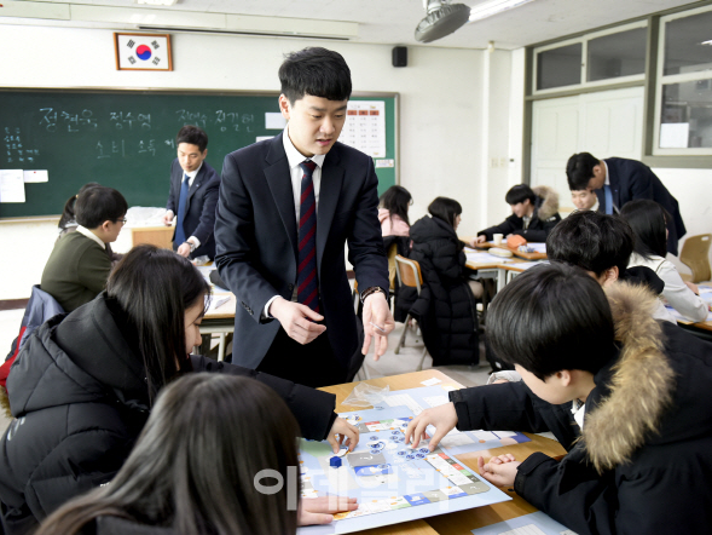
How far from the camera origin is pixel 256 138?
19.4 ft

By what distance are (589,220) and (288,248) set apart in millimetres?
958

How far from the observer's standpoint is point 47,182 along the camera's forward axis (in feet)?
17.2

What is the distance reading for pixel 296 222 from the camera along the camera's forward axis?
1575 mm

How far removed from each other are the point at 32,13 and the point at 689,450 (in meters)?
5.46

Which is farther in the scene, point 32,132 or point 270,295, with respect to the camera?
point 32,132

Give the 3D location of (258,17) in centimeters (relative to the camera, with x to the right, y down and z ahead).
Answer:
(-92, -234, 524)

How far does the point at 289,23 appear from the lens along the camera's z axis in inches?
212

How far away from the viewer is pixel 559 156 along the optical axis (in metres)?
6.46

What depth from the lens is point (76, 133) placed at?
524cm

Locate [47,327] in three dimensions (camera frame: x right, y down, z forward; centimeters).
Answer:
(-60, 12, 108)

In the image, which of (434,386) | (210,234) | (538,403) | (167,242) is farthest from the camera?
(167,242)

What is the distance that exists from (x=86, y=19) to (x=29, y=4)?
43 cm

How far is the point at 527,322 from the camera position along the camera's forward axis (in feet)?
3.10

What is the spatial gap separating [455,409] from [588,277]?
1.53ft

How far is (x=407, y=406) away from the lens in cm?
146

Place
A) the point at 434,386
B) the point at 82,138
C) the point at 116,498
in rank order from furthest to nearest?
the point at 82,138
the point at 434,386
the point at 116,498

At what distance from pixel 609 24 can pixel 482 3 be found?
1.60 meters

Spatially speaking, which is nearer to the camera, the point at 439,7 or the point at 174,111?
the point at 439,7

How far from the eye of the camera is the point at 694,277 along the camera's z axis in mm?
4169

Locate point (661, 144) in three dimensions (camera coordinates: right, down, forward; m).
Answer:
(2.87, -1.15, 5.29)

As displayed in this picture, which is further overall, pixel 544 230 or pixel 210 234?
pixel 544 230

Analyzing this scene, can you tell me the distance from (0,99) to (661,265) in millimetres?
5394
